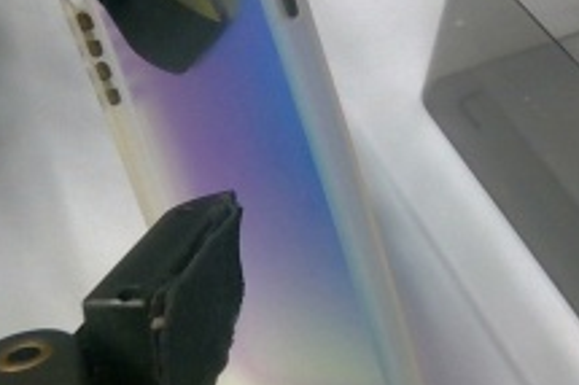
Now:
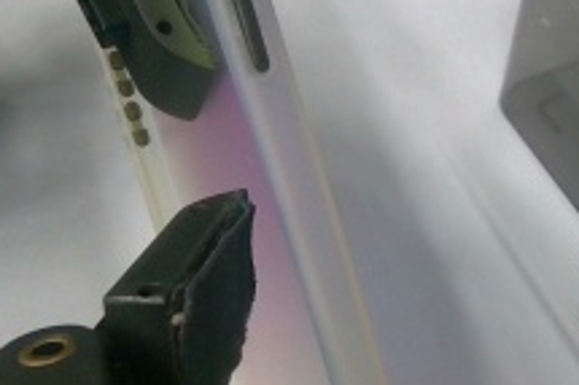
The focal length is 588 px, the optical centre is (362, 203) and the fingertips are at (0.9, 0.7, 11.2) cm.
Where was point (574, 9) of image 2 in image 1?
[498, 9]
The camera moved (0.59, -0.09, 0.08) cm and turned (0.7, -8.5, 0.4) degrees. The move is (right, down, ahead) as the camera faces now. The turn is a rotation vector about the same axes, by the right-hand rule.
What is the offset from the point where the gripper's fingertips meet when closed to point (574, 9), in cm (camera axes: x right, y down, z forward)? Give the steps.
In image 1: (498, 9)
Lens distortion: small, but the point shifts too little to triangulate reliably
Depth: about 22.7 cm
Right of the camera: about 8.3 cm
Down from the camera: about -7.6 cm
From the fingertips = (right, down, depth) - fingertips = (8.3, -7.6, 22.7) - (0.9, 0.7, 11.2) = (7.4, -8.3, 11.5) cm
Between the fingers? no
